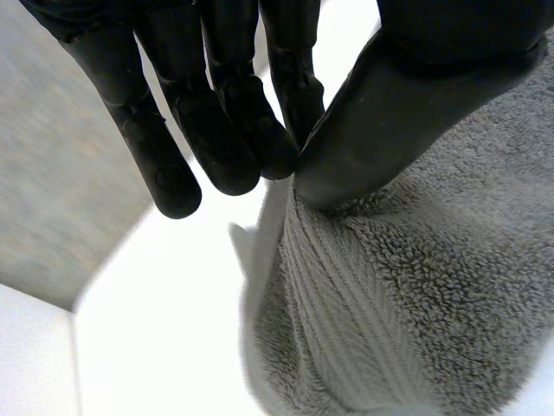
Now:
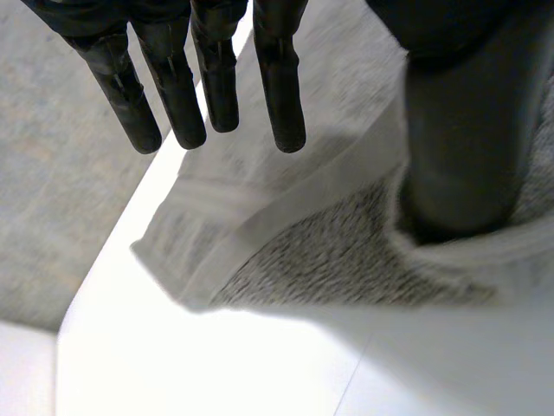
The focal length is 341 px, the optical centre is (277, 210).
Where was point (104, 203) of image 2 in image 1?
[133, 200]
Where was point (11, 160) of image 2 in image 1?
[62, 151]
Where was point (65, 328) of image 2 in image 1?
[81, 308]
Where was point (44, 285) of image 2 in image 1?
[67, 265]
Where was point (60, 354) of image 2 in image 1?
[76, 331]
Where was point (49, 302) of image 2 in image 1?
[68, 281]
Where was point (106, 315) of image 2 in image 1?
[130, 307]
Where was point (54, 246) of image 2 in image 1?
[82, 232]
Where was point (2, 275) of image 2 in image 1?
[33, 251]
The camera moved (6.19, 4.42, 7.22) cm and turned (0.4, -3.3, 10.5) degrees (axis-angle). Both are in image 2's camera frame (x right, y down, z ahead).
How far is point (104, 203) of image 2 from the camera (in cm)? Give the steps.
Same point in image 1: (133, 200)
Lens distortion: small
Without the rotation = (133, 200) rotated by (-0.4, 3.3, -10.5) degrees = (156, 227)
Disparity in x = 156 - 104 = 52 px
Pixels from centre = 156 - 277 = -121 px
Depth = (focal length · move right - pixels from centre · move ahead) / disparity = (341 · 6.19 - (-121) · 7.22) / 52 = (2110.79 - (-873.62)) / 52 = 2984.41 / 52 = 57.4 cm
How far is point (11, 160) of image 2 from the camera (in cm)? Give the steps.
Same point in image 1: (62, 151)
Lens distortion: small
Without the rotation = (62, 151) rotated by (-0.4, 3.3, -10.5) degrees = (82, 192)
Disparity in x = 82 - 11 = 71 px
Pixels from centre = 82 - 277 = -195 px
Depth = (focal length · move right - pixels from centre · move ahead) / disparity = (341 · 6.19 - (-195) · 7.22) / 71 = (2110.79 - (-1407.9)) / 71 = 3518.69 / 71 = 49.6 cm
